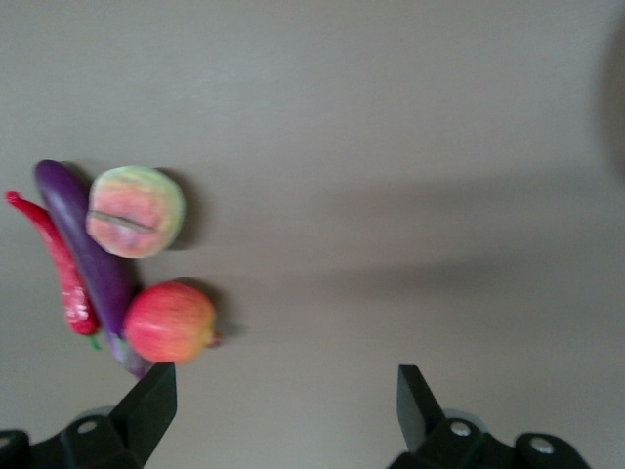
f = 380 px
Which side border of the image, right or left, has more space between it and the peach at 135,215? Right.
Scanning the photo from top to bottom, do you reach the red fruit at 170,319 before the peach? No.
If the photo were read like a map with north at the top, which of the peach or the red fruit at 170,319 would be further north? The peach.
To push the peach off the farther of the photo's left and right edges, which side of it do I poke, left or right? Left.
